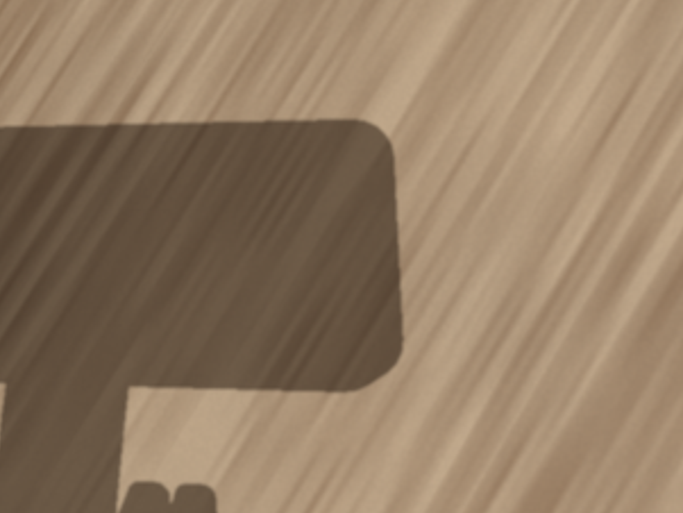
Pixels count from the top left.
Find the depth of the point at x=445, y=430. (Unit: mm) Reply in plain English.
Estimated at 139 millimetres.

Can you measure the point at x=191, y=355 to the point at x=91, y=293? (Unit: mm) Reply in plain English.
approx 18 millimetres

What's the as-the-crow-flies distance from the point at x=194, y=253 to the point at x=445, y=430? (Unit: mm) Reply in plain English.
Just about 42 millimetres.

Checking: how far is the point at x=561, y=323 from my camera right now? (Unit: mm) Reply in plain English.
Looks like 139 millimetres.

camera to the point at x=191, y=355 distance pls
(Unit: mm) Reply in plain English.
Around 145 millimetres.

The point at x=19, y=101 closer than 70 millimetres to the lens? True or false?
false

